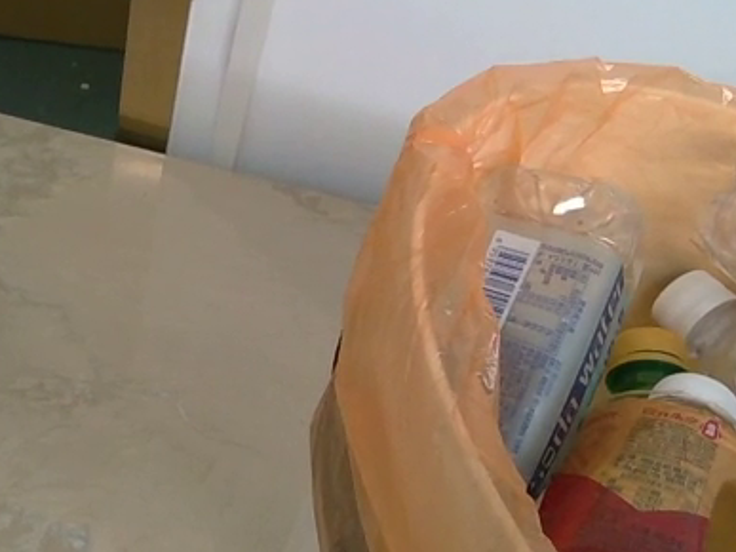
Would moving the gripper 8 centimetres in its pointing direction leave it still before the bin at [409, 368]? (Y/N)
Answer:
N.
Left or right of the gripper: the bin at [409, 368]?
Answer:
Hmm, right.
